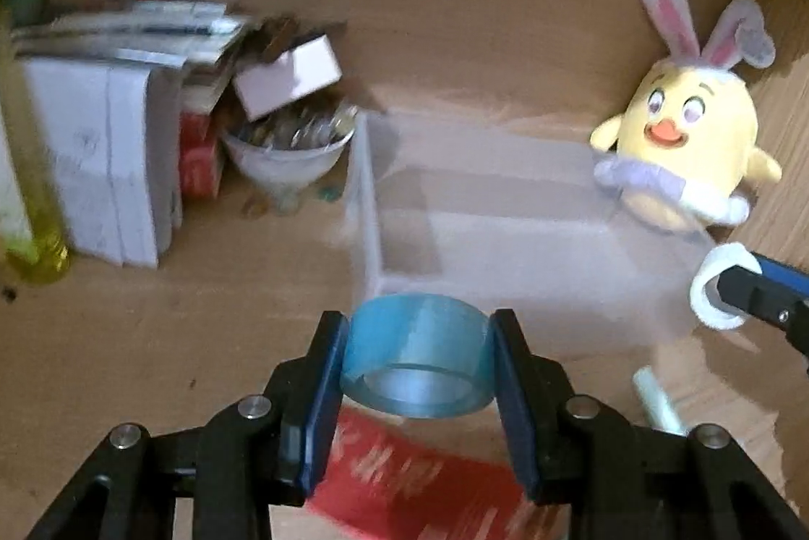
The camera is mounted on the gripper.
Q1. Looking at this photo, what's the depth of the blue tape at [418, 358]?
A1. 9.2 centimetres.

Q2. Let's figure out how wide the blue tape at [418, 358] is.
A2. 3.5 centimetres.

